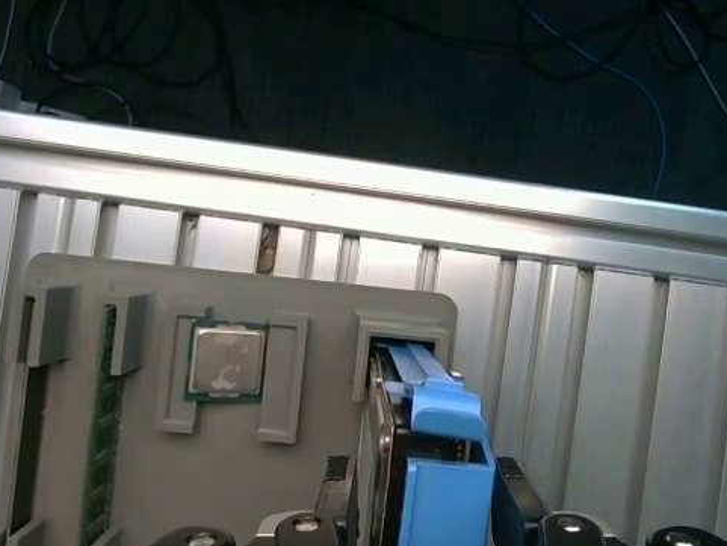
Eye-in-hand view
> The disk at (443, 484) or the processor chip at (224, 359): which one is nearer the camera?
The disk
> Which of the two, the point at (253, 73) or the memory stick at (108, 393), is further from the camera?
The point at (253, 73)
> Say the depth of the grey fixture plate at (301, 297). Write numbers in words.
Twenty-nine centimetres
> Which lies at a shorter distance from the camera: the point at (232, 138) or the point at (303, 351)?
The point at (303, 351)
